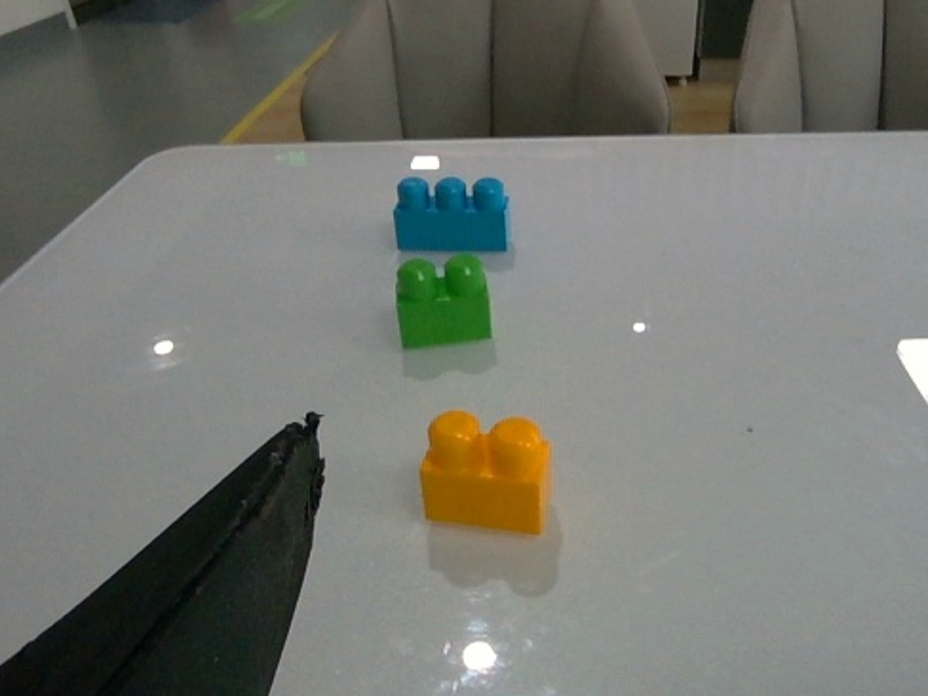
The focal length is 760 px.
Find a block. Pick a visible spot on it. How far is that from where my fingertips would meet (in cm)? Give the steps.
Where the fingertips would meet: at (607, 410), depth ≈ 10.2 cm
Block: at (483, 478), depth ≈ 38.3 cm
Forward = object depth − fingertip depth = 38.3 − 10.2 = 28.1 cm
Right of the fingertips ≈ -3.7 cm
Down from the fingertips ≈ 9.3 cm
Total distance = √(forward² + right² + down²) = √(28.1² + (-3.7)² + 9.3²) = 29.8 cm
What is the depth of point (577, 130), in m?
1.03
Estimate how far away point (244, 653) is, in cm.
7.9
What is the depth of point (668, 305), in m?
0.58
